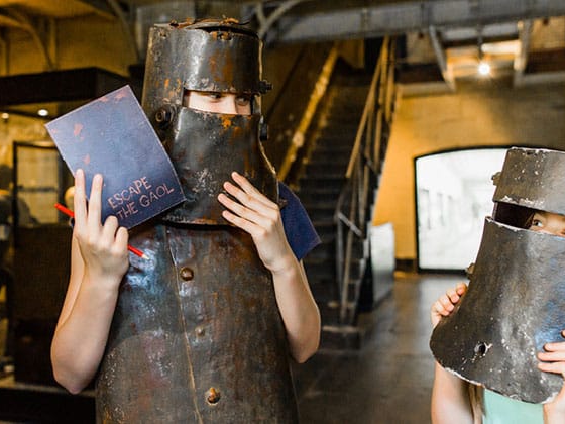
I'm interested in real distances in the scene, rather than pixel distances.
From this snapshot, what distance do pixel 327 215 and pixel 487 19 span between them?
309cm

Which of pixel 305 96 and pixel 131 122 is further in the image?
pixel 305 96

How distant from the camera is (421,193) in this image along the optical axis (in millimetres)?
11204

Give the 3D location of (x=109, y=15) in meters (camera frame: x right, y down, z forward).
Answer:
(-1.47, -1.67, 5.30)

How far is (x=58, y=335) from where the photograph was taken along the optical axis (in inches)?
57.2

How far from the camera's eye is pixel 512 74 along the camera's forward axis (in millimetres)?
10407

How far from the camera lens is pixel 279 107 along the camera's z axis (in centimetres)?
761

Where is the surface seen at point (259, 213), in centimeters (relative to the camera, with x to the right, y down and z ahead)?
(-5, 0, 144)

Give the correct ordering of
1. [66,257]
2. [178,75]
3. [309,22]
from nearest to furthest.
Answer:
[178,75], [66,257], [309,22]

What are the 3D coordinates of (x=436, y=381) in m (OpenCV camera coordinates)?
(0.38, 0.42, 1.48)

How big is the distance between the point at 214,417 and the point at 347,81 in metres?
9.45

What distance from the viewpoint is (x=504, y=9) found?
476 centimetres

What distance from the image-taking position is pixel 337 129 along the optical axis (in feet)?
29.8

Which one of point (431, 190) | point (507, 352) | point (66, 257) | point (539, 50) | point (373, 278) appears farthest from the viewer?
point (431, 190)

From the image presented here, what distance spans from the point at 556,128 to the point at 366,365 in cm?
684

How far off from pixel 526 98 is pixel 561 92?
58 centimetres

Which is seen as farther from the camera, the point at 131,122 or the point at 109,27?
the point at 109,27

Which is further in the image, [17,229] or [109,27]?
[109,27]

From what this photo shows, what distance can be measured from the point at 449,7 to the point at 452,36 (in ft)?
17.4

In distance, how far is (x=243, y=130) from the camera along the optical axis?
1.53m

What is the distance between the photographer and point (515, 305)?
118 cm

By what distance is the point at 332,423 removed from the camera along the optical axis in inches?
159

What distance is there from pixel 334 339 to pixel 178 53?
4.67 metres
